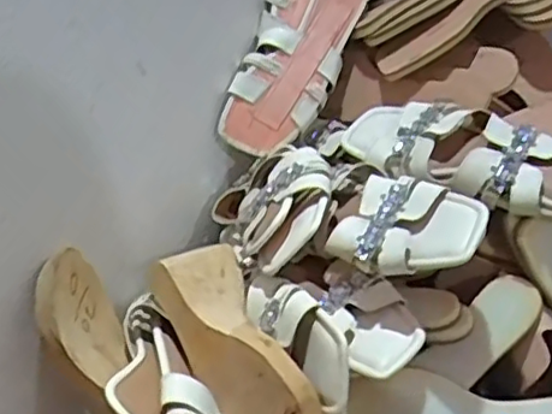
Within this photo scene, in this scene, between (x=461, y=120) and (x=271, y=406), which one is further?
(x=461, y=120)

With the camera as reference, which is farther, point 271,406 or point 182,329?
point 182,329

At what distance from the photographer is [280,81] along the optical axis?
2.440 feet

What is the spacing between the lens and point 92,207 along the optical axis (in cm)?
62.3

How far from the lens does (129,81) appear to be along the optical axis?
626mm

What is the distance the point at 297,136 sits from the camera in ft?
2.51

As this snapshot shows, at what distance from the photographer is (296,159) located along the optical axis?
2.240 feet

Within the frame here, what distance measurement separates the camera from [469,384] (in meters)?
0.66

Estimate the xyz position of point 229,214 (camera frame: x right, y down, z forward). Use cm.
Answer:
(-4.8, 0.8, 76.2)

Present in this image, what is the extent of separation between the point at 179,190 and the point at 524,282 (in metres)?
0.34

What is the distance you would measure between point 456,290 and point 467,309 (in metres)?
0.04

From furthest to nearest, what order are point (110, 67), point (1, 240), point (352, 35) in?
1. point (352, 35)
2. point (110, 67)
3. point (1, 240)

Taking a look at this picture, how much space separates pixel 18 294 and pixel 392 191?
0.32 metres

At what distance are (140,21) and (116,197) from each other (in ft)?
0.50

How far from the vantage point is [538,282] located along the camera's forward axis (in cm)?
65.8

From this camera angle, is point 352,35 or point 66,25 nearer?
point 66,25

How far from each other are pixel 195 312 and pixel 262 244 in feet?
0.26

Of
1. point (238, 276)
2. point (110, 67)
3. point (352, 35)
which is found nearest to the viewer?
point (110, 67)

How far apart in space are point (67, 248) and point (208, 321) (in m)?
0.13

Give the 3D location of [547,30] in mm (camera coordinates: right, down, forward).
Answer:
(252, -164, 688)

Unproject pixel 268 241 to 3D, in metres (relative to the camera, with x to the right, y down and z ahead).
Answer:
(-0.006, 0.030, 0.642)

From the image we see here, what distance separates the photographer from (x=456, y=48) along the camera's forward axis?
28.18 inches

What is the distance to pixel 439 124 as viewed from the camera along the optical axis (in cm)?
67.8
